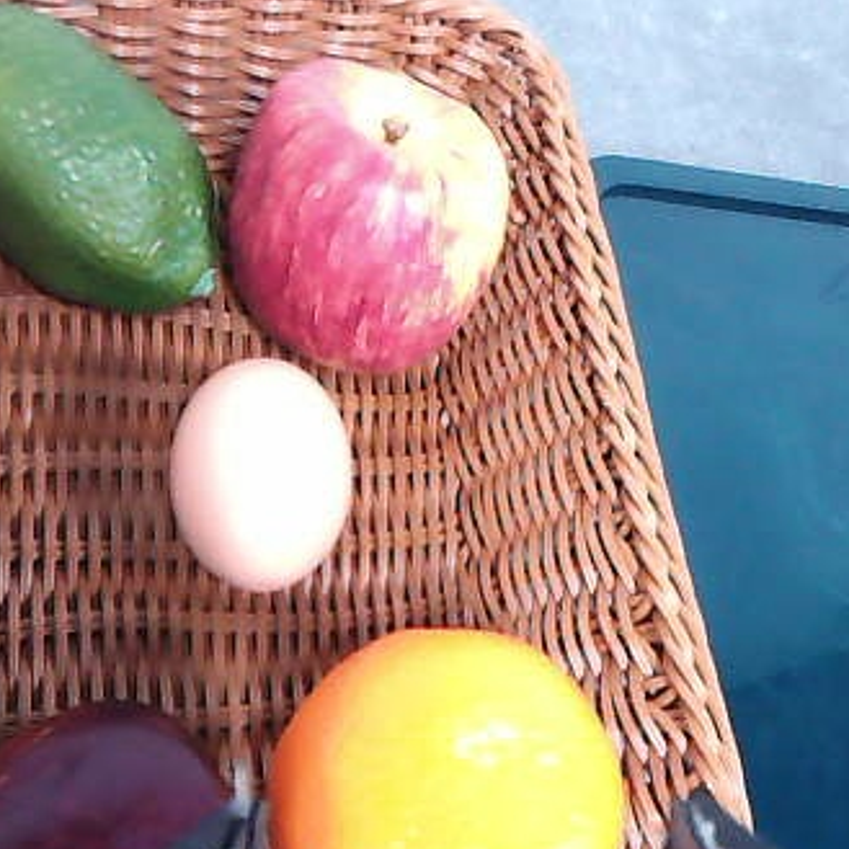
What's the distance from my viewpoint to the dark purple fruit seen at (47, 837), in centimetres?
20.6cm
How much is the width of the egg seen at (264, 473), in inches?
1.7in
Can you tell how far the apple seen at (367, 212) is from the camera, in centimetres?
27.7cm
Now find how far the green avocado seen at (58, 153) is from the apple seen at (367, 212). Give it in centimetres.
7.2cm
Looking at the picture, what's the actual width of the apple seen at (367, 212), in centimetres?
6.7cm
